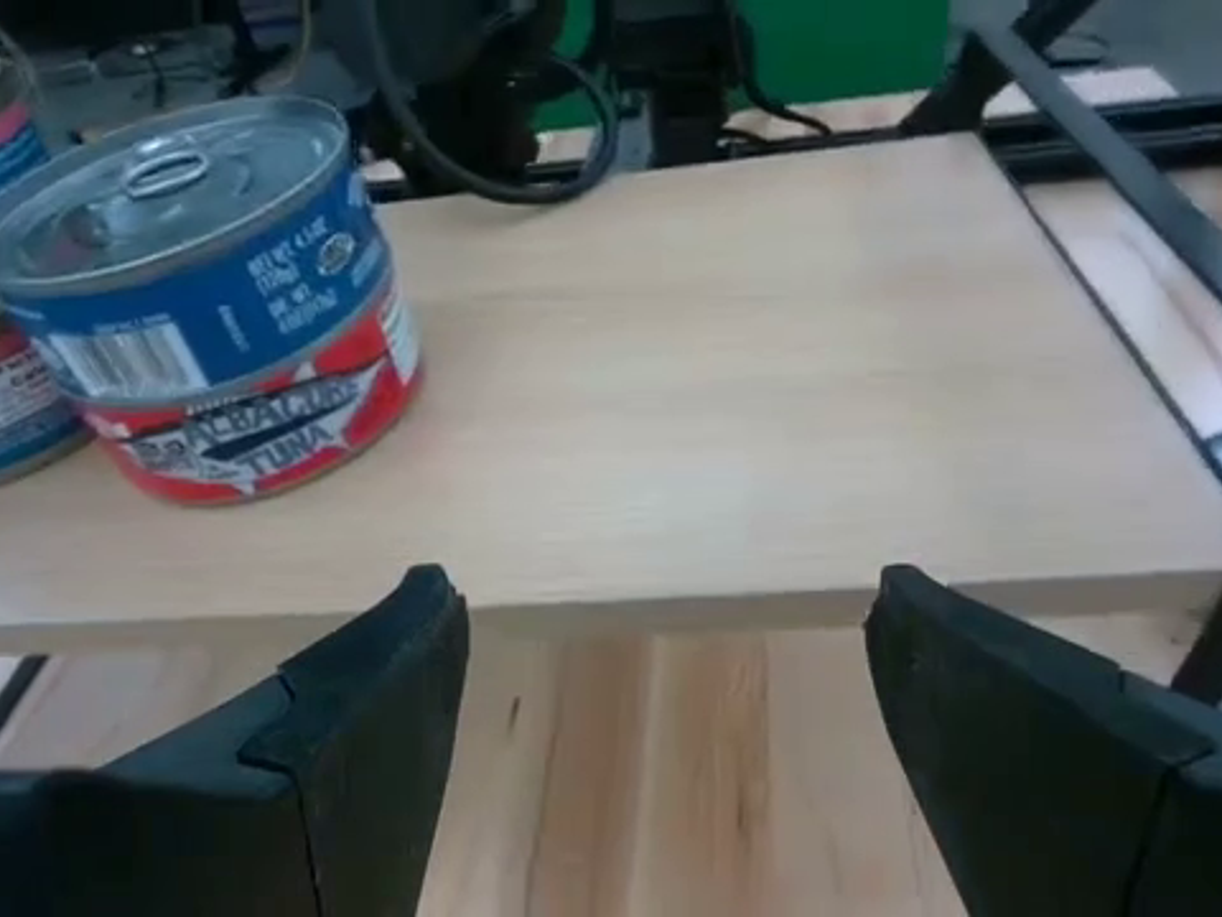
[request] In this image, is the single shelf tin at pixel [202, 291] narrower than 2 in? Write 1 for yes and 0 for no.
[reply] 0
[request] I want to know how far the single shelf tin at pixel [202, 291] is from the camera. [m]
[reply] 0.153 m
